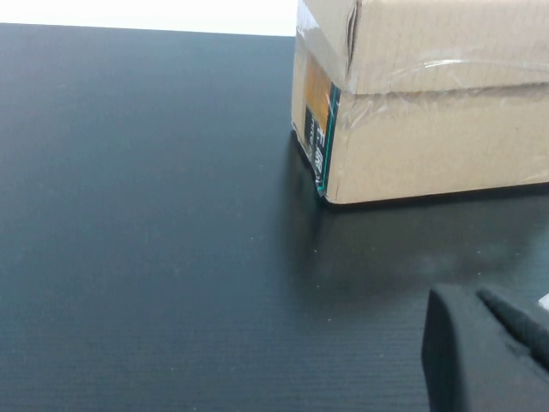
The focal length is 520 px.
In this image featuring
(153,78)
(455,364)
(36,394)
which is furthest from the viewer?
(153,78)

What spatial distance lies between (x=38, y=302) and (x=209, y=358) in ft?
0.33

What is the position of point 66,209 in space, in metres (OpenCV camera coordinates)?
(-0.133, -0.003, 0.340)

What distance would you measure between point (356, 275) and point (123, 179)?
0.18 metres

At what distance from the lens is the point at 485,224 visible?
0.34 m

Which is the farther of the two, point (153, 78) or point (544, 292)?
point (153, 78)

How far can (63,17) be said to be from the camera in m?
0.57

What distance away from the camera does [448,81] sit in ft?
0.97

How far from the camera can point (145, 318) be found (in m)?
0.27

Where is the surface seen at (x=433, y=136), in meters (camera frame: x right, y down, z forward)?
(0.102, -0.048, 0.326)

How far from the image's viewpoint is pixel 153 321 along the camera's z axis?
0.27 m

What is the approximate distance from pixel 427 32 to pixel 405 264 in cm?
13.1

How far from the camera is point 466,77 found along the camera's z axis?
0.30m

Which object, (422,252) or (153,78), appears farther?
(153,78)

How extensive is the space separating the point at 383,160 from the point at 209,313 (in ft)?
0.48

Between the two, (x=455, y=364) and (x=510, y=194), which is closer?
(x=455, y=364)

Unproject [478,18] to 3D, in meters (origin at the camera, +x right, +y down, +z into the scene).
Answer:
(0.108, -0.102, 0.273)

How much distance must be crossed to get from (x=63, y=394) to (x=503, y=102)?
293mm

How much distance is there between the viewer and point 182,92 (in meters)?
0.47

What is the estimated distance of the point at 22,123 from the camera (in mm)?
417

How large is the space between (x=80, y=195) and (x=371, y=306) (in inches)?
8.09

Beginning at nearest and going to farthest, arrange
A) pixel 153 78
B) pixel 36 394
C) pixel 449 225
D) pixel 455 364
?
pixel 455 364
pixel 36 394
pixel 449 225
pixel 153 78

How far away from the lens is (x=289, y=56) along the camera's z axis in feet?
1.74
